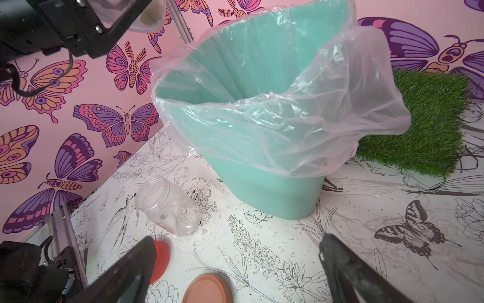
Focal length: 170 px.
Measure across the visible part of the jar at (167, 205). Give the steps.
True size ≈ 13.5 cm
Edge pixels: (141, 187), (196, 226)
Size in pixels = sqrt((196 - 141)^2 + (226 - 187)^2) = 67 px
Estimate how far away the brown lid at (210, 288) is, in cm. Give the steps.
True size ≈ 7.2 cm
Edge pixels: (187, 288), (229, 288)
Size in pixels = 229 - 187 = 42 px
Depth = focal length * true size / size in pixels = 170 * 7.2 / 42 = 29.1 cm
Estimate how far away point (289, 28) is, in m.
0.262
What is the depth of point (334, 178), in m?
0.337
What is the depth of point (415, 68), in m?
0.380
